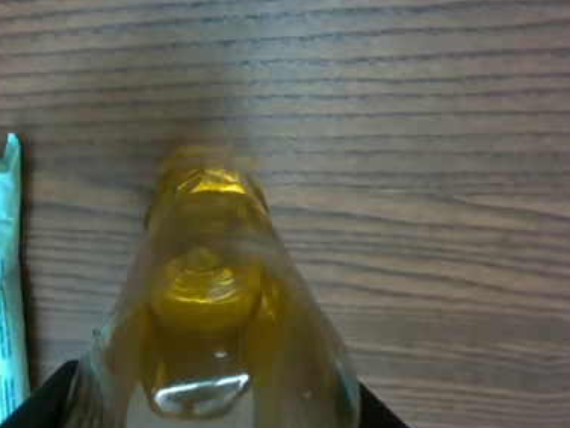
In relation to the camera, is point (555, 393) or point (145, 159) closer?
point (145, 159)

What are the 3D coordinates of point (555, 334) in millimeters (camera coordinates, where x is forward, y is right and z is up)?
(244, 124, -56)

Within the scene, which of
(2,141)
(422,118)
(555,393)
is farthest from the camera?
(555,393)

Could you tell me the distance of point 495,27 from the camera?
8.26 inches

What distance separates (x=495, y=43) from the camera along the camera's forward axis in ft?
0.692

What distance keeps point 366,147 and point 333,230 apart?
1.48 inches

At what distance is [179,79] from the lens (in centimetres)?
19.1

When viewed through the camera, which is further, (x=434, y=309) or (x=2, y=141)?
(x=434, y=309)

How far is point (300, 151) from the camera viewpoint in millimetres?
205

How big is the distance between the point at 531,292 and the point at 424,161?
0.266ft

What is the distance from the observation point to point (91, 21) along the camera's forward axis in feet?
0.592

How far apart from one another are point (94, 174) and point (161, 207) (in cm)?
3.1

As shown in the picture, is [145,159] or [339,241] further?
[339,241]

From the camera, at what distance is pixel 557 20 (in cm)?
21.4

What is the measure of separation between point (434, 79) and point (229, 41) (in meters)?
0.086

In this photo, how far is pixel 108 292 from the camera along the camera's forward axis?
202 millimetres

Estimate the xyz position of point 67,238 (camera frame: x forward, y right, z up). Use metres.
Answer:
(0.195, -0.091, -0.010)

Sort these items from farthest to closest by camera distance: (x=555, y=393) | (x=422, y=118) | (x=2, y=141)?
(x=555, y=393)
(x=422, y=118)
(x=2, y=141)

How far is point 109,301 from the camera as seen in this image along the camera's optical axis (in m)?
0.203

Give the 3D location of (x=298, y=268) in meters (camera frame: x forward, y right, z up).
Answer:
(0.216, 0.005, -0.024)

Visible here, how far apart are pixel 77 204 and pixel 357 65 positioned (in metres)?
0.127

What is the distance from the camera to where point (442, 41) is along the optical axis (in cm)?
20.7

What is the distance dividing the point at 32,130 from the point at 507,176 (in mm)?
200
